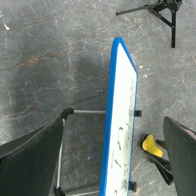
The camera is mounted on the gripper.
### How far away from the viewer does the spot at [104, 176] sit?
I'd estimate 16.6 cm.

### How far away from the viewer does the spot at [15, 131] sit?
I'd estimate 27.8 cm.

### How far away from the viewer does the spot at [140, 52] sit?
I'd estimate 39.7 cm.

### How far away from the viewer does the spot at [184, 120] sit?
I'd estimate 48.1 cm.

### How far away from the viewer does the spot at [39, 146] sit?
I'd estimate 10.3 cm.

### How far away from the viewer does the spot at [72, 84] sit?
I'd estimate 32.1 cm.

